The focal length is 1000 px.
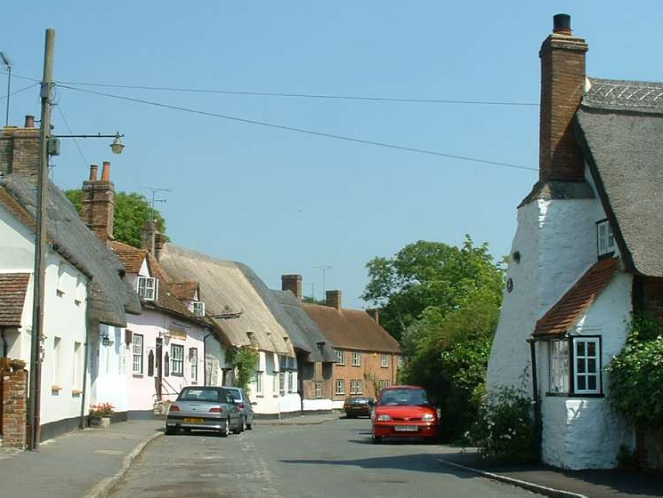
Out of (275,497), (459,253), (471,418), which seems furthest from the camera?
(459,253)

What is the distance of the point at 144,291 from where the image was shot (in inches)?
1549

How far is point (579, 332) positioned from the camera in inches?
723

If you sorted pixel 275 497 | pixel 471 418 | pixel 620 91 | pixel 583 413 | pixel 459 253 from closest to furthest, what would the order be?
pixel 275 497
pixel 583 413
pixel 620 91
pixel 471 418
pixel 459 253

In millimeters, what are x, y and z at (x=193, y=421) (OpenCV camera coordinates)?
(-4170, 5206, 30254)

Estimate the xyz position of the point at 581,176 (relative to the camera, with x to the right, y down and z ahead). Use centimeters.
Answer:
(517, -150, 2070)

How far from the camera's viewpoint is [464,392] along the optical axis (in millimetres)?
28656

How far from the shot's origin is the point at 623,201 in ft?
61.5

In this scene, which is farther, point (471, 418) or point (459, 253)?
point (459, 253)

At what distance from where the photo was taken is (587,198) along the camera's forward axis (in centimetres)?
2040

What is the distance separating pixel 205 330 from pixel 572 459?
105ft

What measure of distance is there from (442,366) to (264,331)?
2693cm

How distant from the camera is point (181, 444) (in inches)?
1056

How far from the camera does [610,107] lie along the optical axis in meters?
20.9

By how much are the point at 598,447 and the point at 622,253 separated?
11.7ft

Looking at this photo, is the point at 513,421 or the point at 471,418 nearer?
the point at 513,421

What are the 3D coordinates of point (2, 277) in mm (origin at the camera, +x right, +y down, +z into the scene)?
(-7409, 651, 22519)

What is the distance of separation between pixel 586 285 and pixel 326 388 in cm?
5448

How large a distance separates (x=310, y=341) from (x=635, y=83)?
156 ft

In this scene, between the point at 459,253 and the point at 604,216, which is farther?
the point at 459,253

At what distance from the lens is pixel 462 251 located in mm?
58684

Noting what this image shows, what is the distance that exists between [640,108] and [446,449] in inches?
397

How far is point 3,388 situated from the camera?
821 inches
